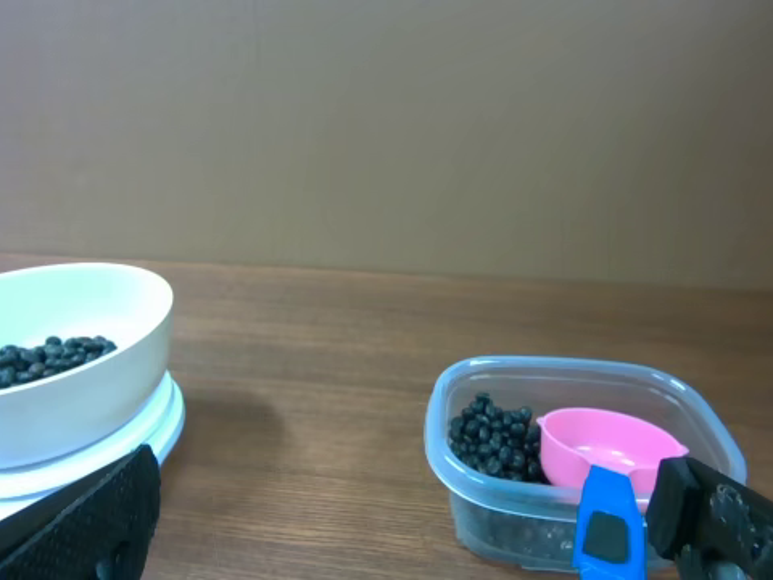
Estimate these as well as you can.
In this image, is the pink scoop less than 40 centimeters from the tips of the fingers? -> yes
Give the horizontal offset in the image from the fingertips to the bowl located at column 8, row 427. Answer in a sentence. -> The lateral move that lines the hand up with the bowl located at column 8, row 427 is 20.3 centimeters left.
